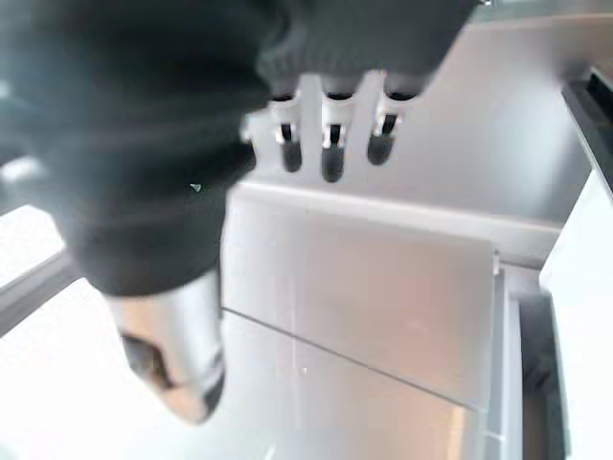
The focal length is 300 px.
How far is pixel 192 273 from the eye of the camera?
79mm

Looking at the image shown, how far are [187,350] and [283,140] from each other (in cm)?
13.0

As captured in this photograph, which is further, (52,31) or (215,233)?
(215,233)

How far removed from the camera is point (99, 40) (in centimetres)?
4.7

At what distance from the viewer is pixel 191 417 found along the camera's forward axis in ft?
0.334

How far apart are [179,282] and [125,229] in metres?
0.020

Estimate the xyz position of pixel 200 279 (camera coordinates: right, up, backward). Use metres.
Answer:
(-0.025, -0.009, -0.081)

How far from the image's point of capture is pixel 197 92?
0.054m

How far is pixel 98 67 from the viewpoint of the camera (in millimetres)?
48

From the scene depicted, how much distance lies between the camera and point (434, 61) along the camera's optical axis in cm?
7.5

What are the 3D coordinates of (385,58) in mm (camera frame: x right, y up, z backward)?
(22, 44, -72)

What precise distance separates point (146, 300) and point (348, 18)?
0.259ft

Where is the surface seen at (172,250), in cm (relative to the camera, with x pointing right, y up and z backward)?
(-2.8, -0.1, -7.2)

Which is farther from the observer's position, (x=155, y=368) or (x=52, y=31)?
(x=155, y=368)

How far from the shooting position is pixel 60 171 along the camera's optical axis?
0.185 feet

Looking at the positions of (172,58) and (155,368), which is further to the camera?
(155,368)

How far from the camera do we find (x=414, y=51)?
7.1 cm

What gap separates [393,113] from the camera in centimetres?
15.5

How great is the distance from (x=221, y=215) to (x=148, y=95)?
0.101 ft

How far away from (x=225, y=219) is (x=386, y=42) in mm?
56

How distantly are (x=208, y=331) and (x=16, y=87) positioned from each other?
0.070 m
